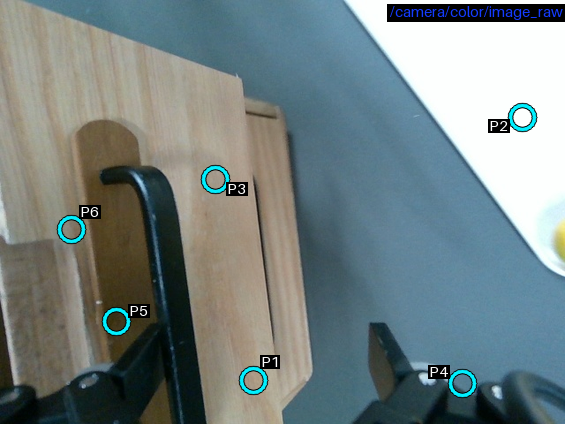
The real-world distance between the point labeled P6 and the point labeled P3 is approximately 3.6 in.
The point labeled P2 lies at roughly 11.3 in from the camera.
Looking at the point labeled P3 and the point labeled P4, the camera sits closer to the point labeled P3.
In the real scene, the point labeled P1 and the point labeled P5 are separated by 4.5 in, point to point.
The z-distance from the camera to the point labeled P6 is 5.6 in.
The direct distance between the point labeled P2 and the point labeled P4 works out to 10.3 in.
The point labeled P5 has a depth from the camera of 5.8 in.
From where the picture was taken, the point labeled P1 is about 8.9 in away.
